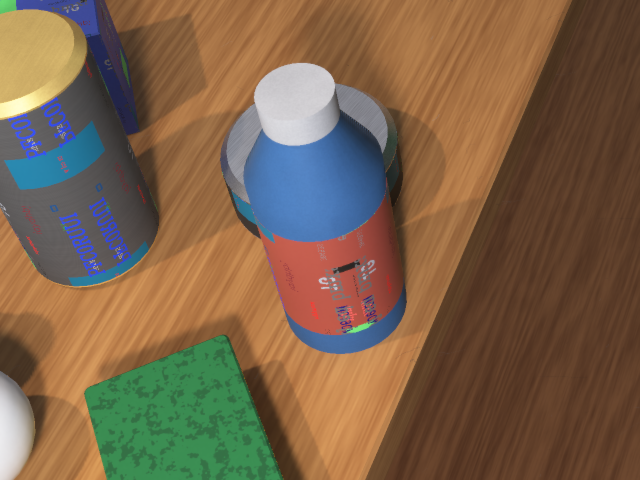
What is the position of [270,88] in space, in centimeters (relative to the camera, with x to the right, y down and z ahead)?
(-1.8, -5.6, 42.4)

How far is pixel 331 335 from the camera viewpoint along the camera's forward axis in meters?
0.495

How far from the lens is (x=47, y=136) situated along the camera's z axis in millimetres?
474

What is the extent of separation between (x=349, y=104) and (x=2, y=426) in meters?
0.219

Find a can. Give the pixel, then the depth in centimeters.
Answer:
[67,156], 48.6 centimeters

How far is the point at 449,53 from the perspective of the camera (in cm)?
61.5

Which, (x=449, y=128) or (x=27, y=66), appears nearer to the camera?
(x=27, y=66)

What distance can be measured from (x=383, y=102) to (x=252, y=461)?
22.9 cm

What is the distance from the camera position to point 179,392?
469 millimetres

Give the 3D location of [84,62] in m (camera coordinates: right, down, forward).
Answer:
(-0.097, -0.073, 0.475)

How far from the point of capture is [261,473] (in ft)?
1.443

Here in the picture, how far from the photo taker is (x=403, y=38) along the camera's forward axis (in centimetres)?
62.8

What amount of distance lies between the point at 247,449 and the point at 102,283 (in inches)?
5.48

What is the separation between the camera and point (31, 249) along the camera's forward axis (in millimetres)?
535

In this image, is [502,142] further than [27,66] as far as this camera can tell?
Yes

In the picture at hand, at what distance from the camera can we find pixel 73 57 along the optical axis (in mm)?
472

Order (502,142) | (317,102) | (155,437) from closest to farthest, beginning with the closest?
(317,102) → (155,437) → (502,142)

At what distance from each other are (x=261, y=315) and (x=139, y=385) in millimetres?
75
